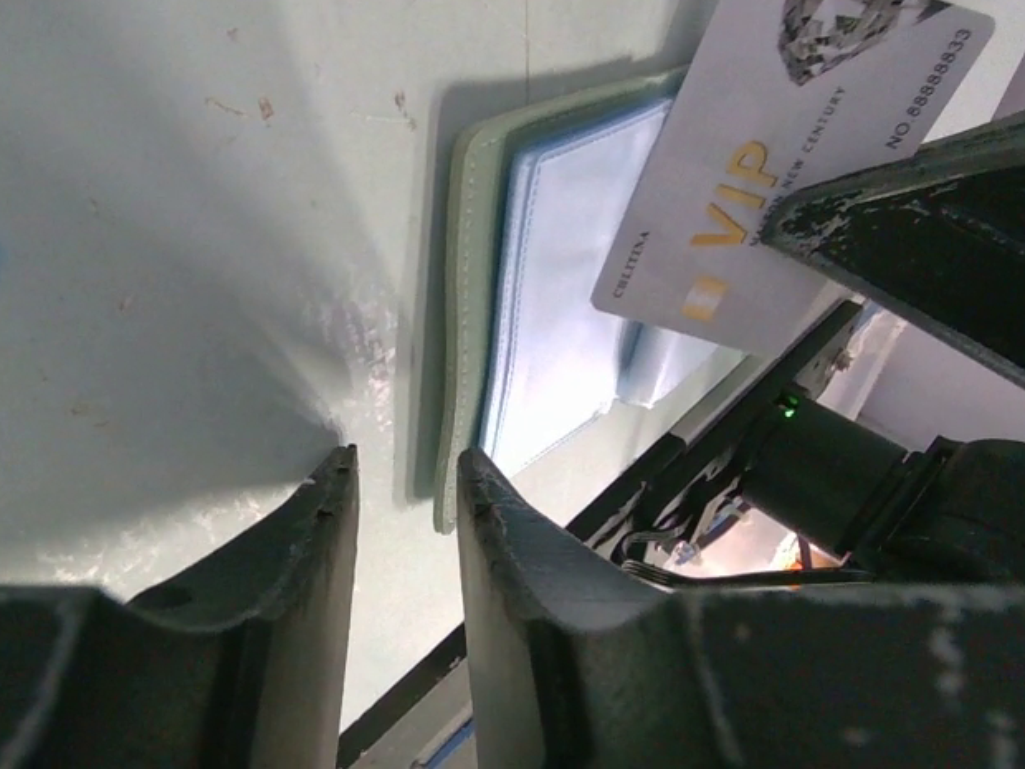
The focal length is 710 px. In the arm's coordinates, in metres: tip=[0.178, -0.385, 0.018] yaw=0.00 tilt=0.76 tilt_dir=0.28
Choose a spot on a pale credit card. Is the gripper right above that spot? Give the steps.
Pale credit card: pixel (834, 57)
Where the gripper would land: (373, 439)
Offset right in the picture ≈ 0.108 m
Offset up in the picture ≈ 0.066 m
Picture right, in the arm's axes = (cos(yaw), sin(yaw)) = (cos(0.00), sin(0.00)) = (1.000, 0.000)
Picture up, in the arm's axes = (-sin(yaw), cos(yaw)) = (0.000, 1.000)
Move = offset right · picture right + offset up · picture up = 0.108 · (1.000, 0.000) + 0.066 · (0.000, 1.000) = (0.108, 0.066) m
Goal = tip + move = (0.178, -0.385) + (0.108, 0.066) = (0.286, -0.319) m
Distance to move = √(0.108² + 0.066²) = 0.127 m
Lined up (within 0.02 m)? 0.127 ≥ 0.02, so no
